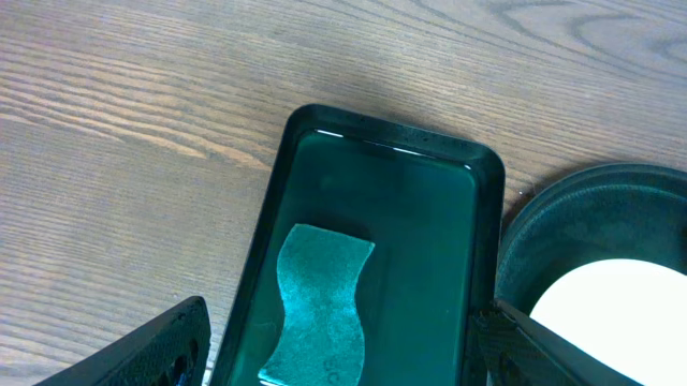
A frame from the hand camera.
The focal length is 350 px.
[request] In the wrist camera image, what side-to-side and up-down translation aligns the tool tip with the green sponge located at x=318, y=355?
[reply] left by 20 millimetres and down by 140 millimetres
[request] side-to-side offset of the small rectangular tray located at x=382, y=181 from fingertips
[reply] right by 33 millimetres
[request] How far ahead of the fingertips is the small rectangular tray located at x=382, y=181, measured along the gripper's pointing direction?
[reply] 222 millimetres
[request] Forward distance along the gripper's axis, fingertips to the green sponge located at x=318, y=355?
[reply] 100 millimetres
